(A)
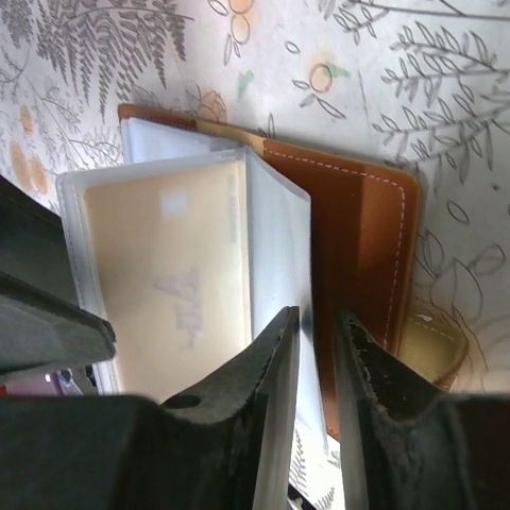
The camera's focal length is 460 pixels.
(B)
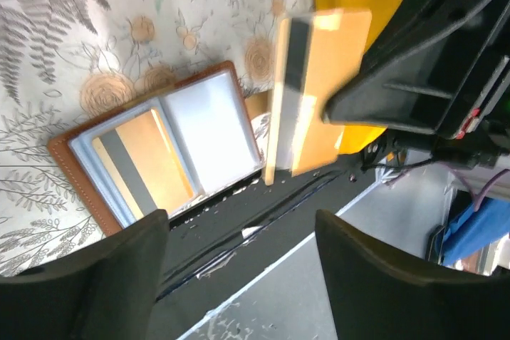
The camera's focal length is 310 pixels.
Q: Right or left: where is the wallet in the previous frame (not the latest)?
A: Right
